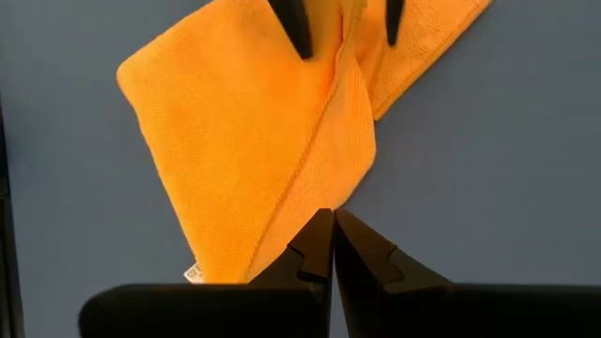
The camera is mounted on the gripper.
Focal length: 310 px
Decreasing the gripper's distance from the small bright yellow terry towel seen at (255, 116) requires a lateral move to the left.
The white tag seen at (192, 273) is, relative to the gripper in this image, on the left.
Along the image's vertical axis, the white tag seen at (192, 273) is displaced from the small bright yellow terry towel seen at (255, 116) in this direction: down.
